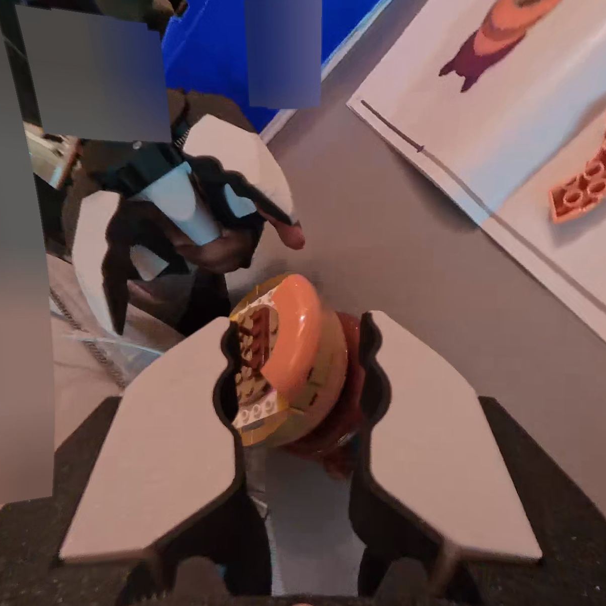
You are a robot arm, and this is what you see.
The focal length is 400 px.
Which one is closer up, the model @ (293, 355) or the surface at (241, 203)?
Closer: the model @ (293, 355)
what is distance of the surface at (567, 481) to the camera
Approximately 6.9cm.
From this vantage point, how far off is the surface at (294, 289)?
It's 16.7cm away.
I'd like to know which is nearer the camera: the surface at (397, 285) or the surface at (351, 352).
The surface at (351, 352) is in front.
